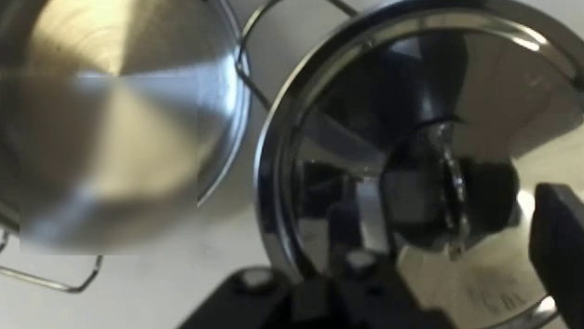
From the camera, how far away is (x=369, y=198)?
15.7 cm

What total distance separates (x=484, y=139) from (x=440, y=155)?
1.3cm

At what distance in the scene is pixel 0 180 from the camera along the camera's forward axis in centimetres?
22.6

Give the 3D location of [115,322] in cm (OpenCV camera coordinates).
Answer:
(-6.5, 5.8, 26.0)

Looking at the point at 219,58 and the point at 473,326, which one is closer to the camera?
the point at 473,326

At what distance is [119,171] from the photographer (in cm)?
24.6

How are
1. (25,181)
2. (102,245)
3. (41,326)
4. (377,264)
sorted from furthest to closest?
(41,326), (25,181), (102,245), (377,264)

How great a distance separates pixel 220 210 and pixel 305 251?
0.234 feet

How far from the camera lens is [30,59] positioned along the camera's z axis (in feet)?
0.791

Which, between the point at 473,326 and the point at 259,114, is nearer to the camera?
the point at 473,326

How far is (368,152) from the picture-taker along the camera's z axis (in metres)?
0.182

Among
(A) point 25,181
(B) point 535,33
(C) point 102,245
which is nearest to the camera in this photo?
(B) point 535,33

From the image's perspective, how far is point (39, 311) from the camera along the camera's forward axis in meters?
0.261

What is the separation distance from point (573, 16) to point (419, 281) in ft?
0.376

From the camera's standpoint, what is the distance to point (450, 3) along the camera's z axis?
174 millimetres

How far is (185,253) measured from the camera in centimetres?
25.3

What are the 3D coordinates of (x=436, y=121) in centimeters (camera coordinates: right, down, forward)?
(3.8, -1.1, 17.9)

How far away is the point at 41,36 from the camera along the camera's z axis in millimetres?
240

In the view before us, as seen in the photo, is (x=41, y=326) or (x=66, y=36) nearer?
(x=66, y=36)

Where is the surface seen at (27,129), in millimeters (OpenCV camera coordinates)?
(-91, -12, 244)

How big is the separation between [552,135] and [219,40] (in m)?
0.115

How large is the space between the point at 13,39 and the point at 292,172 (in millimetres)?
117

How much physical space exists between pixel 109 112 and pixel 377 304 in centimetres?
15.7
